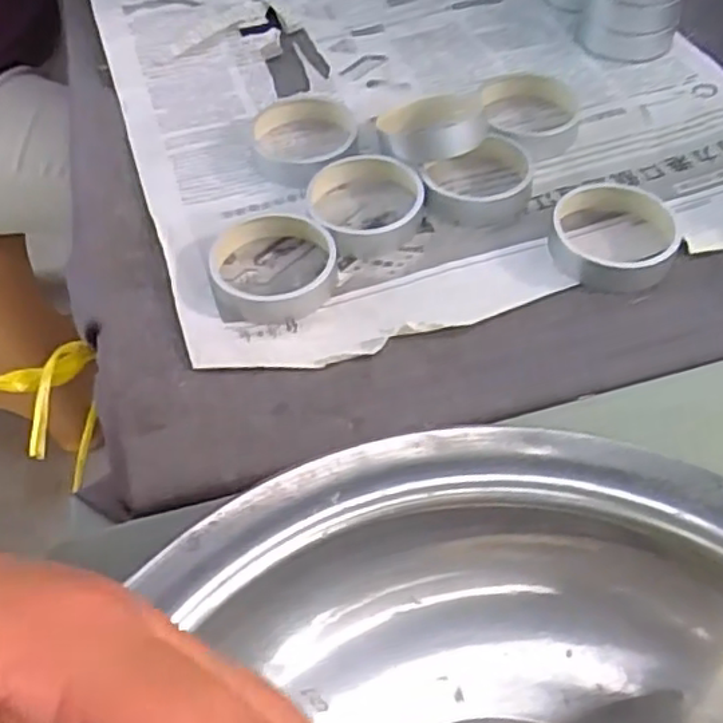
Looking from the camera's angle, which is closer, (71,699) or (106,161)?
(71,699)

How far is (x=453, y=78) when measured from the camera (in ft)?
1.62

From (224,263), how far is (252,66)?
183 millimetres

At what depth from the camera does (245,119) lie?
0.48 metres

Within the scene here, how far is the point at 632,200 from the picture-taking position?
40.7 centimetres

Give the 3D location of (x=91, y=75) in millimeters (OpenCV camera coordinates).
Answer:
(-187, -198, 520)

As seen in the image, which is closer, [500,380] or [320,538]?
[320,538]

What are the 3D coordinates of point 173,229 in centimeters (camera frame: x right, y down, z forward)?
(-10.6, -7.5, 42.6)

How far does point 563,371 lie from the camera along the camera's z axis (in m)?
0.36

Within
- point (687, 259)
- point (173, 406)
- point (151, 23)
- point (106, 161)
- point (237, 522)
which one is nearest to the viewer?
point (237, 522)

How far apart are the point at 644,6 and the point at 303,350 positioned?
0.32 m

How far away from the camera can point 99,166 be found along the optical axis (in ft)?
1.51

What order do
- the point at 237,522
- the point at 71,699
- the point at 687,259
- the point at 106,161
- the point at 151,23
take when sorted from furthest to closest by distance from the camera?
the point at 151,23 > the point at 106,161 > the point at 687,259 > the point at 237,522 > the point at 71,699

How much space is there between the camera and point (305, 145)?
18.39 inches

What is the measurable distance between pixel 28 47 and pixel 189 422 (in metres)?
0.55

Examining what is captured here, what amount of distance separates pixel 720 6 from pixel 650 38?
0.10 metres

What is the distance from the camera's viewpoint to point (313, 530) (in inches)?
10.25

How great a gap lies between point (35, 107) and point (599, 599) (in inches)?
26.73

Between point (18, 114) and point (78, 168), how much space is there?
0.968 ft

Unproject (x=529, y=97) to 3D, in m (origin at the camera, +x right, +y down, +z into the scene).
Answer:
(0.105, -0.166, 0.472)

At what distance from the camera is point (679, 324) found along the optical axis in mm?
373

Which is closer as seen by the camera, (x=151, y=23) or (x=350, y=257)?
(x=350, y=257)

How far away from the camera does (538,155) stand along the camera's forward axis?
1.449 ft
